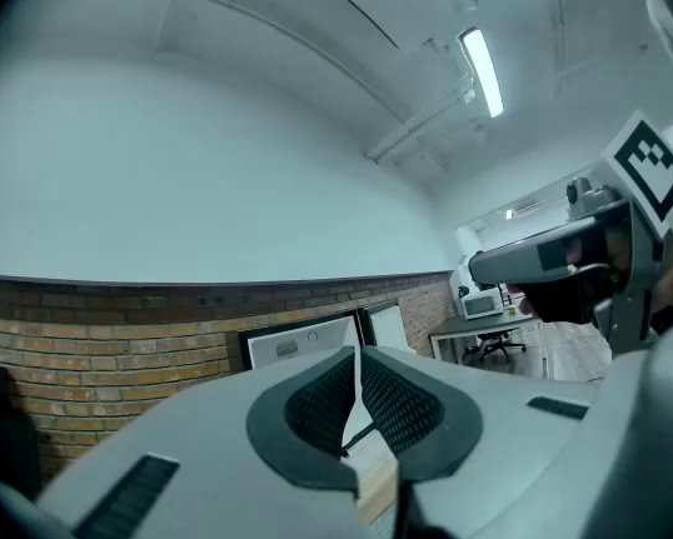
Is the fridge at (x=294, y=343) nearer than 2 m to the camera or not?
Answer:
yep
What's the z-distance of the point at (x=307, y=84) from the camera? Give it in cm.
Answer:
~124.2 cm
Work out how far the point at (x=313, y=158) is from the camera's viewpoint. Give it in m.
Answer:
~1.258 m
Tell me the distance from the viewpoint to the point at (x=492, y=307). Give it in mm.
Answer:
~1746 mm
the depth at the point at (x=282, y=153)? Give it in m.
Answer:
~1.082 m
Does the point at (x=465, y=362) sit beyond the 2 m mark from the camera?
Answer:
yep
